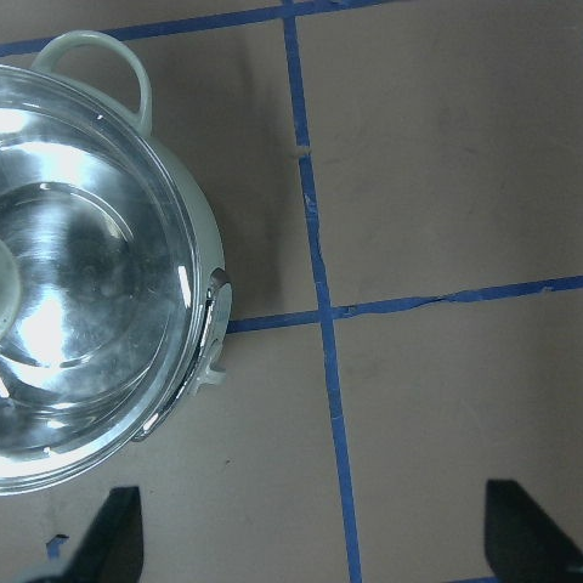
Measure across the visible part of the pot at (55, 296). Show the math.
Actual span ≈ 25.2 cm
Edge pixels: (54, 40), (54, 484)
Span in pixels = 484 − 40 = 444 px
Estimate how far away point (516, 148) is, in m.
0.440
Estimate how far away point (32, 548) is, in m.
0.463
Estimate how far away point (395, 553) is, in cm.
46.1
